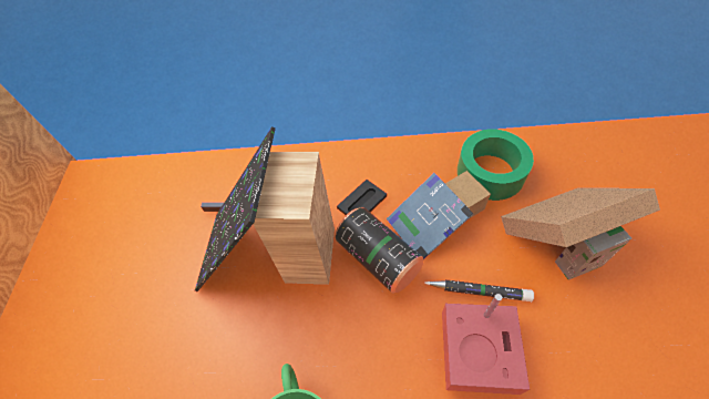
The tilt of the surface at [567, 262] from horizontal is 90 deg.
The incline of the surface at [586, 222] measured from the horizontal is 36 deg.
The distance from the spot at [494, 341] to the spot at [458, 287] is 0.090 m.
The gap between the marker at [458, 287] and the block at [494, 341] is 0.022 m.
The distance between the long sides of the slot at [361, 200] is 0.015 m.
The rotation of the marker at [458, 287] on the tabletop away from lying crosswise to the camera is 9 deg.
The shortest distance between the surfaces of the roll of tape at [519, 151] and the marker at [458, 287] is 0.152 m.
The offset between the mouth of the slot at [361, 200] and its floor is 0.008 m.
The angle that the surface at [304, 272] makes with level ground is 90 deg.
